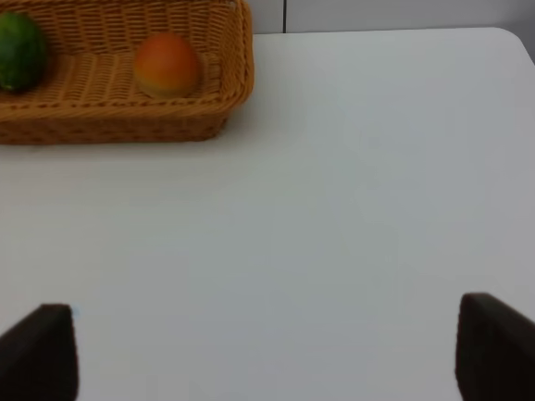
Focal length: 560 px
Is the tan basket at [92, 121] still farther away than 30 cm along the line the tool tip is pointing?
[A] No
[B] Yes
[B] Yes
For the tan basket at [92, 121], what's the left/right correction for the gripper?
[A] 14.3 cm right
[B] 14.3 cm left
[B] 14.3 cm left
